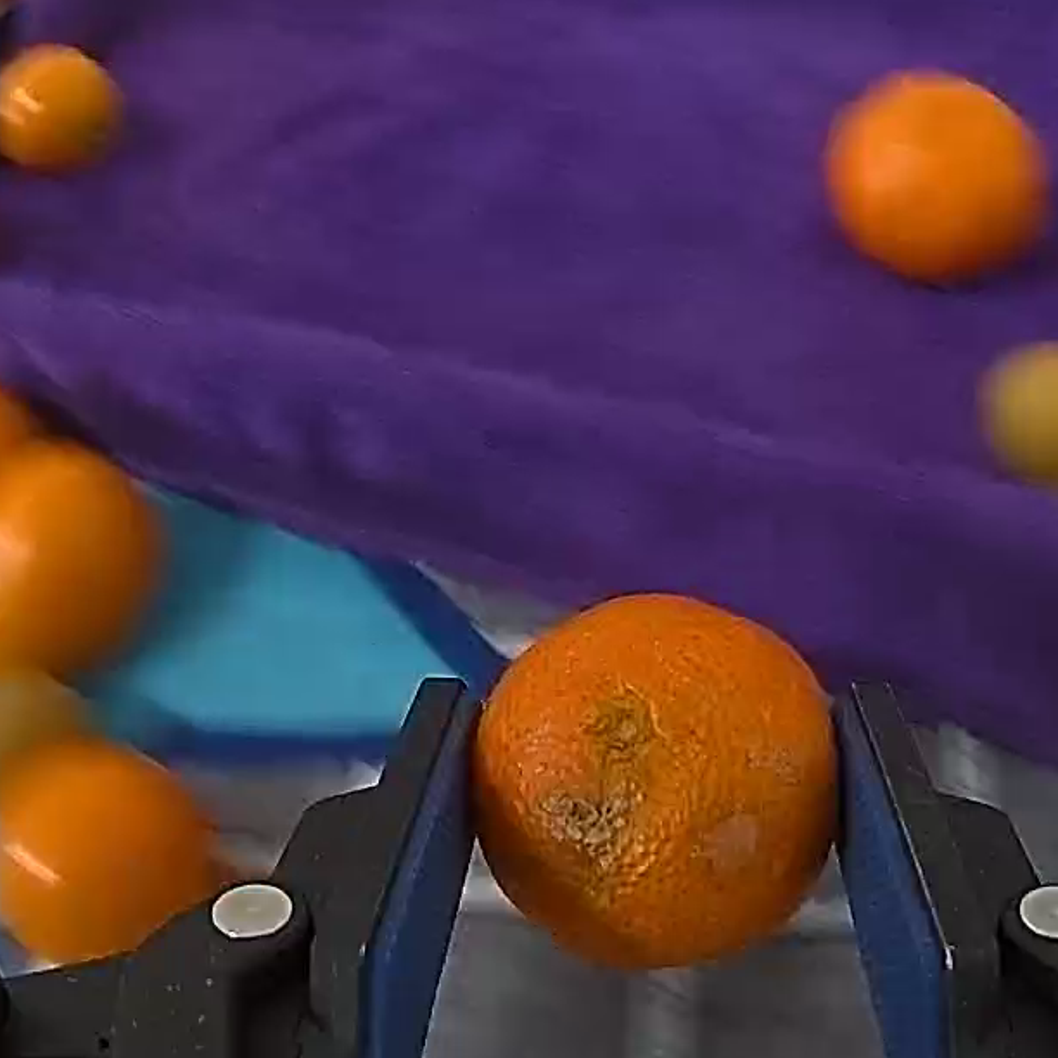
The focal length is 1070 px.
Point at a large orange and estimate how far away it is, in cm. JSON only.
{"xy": [656, 782], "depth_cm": 9.1}
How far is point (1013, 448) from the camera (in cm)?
16.8
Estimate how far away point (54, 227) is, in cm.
22.4
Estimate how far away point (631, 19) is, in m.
0.289
